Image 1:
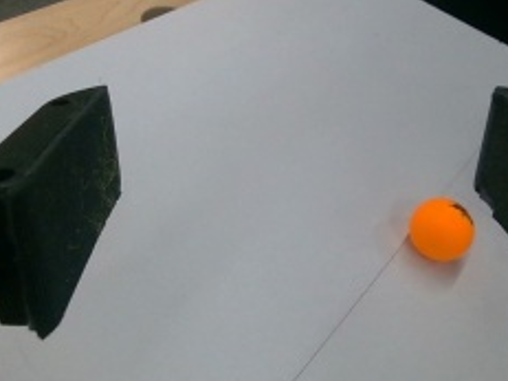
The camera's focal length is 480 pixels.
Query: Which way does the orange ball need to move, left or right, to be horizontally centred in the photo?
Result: left
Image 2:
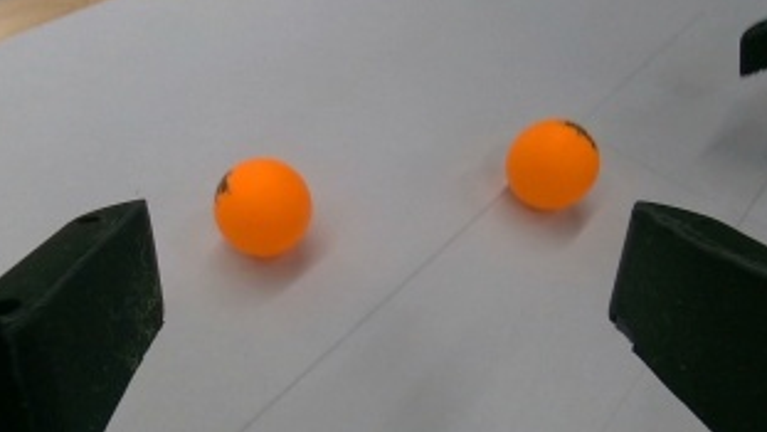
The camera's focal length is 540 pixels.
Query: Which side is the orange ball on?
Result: left
